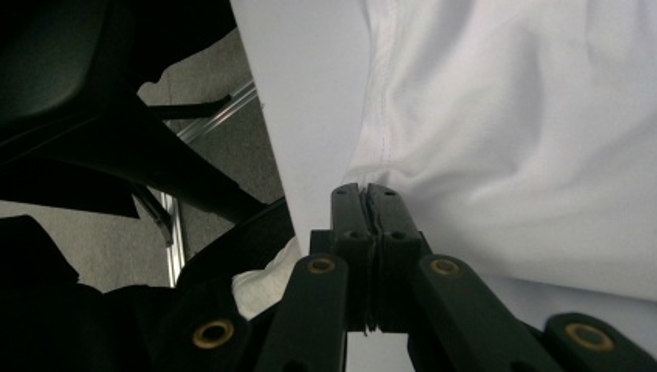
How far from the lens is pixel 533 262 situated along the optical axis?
10.4 cm

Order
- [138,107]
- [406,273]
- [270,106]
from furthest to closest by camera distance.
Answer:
[138,107], [270,106], [406,273]

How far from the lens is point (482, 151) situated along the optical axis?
0.369 feet

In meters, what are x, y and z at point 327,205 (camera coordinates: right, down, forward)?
(0.000, 0.009, 0.146)

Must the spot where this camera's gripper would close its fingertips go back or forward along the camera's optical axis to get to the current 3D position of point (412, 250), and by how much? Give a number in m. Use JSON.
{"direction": "back", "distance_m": 0.039}

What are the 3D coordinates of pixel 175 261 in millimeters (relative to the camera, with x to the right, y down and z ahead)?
(-534, 265, 1178)

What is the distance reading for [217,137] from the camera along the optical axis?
1206 mm

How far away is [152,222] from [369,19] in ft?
4.429

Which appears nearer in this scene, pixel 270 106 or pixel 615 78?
pixel 615 78

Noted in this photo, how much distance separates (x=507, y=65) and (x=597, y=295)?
7.6 centimetres

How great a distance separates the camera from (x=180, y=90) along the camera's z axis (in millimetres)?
1382

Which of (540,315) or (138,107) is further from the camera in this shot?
(138,107)

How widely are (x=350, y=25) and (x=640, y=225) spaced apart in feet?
0.457

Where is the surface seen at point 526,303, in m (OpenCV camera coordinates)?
(0.061, 0.036, 0.103)

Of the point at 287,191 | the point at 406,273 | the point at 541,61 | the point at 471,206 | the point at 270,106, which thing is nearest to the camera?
the point at 406,273

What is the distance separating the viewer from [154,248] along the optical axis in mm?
1257

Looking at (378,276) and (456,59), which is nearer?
(378,276)

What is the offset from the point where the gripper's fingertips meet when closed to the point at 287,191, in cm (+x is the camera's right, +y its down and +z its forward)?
(-2.8, -0.4, 4.8)

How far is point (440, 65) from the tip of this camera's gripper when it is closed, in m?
0.058

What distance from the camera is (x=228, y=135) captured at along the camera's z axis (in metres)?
1.179

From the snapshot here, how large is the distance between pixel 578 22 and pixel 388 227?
104mm

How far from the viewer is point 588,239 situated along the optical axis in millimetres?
99

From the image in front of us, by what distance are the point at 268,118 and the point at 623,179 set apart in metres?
0.147

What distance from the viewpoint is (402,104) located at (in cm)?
11.9

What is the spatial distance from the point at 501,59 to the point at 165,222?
1303mm

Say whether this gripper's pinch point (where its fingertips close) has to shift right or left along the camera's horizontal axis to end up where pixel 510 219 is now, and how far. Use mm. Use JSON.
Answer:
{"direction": "right", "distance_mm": 49}

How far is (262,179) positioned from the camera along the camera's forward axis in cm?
105.4
